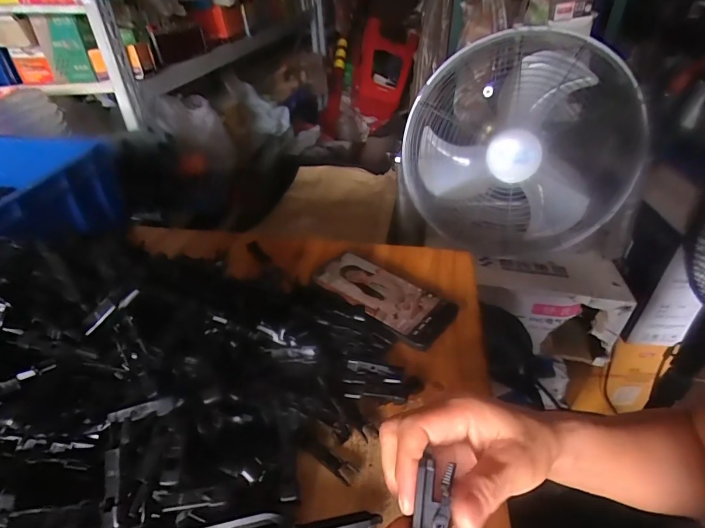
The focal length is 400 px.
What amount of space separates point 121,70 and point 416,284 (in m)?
1.01

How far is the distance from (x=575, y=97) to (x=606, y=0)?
0.543 feet

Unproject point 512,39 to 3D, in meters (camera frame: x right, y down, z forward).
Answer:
(0.261, -0.366, 0.656)

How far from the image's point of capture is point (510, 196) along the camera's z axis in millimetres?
820

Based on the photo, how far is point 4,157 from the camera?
597 millimetres

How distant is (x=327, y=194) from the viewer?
4.317 ft

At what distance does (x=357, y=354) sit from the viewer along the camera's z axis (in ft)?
1.26

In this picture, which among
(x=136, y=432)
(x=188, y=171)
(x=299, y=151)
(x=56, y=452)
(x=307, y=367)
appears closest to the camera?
(x=56, y=452)

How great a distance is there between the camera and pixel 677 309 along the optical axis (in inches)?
31.78

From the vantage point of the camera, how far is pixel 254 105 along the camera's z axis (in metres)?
1.99

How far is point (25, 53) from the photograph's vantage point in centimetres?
111.0

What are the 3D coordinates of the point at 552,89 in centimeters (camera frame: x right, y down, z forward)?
(35.0, -30.5, 70.2)

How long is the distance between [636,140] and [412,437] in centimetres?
76.9

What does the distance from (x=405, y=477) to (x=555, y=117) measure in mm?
731

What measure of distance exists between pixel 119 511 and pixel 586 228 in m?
0.87

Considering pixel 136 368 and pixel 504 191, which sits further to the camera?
pixel 504 191

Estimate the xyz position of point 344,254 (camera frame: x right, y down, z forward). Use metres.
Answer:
(-0.010, -0.011, 0.509)

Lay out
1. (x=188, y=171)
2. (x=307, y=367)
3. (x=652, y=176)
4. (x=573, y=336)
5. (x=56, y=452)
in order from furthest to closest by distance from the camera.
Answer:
(x=188, y=171) → (x=573, y=336) → (x=652, y=176) → (x=307, y=367) → (x=56, y=452)

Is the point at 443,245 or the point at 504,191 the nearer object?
the point at 504,191

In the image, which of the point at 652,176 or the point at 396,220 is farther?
the point at 396,220

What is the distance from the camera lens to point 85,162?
0.54 m

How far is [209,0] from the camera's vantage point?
6.021 ft

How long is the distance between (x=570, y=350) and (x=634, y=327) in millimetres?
133
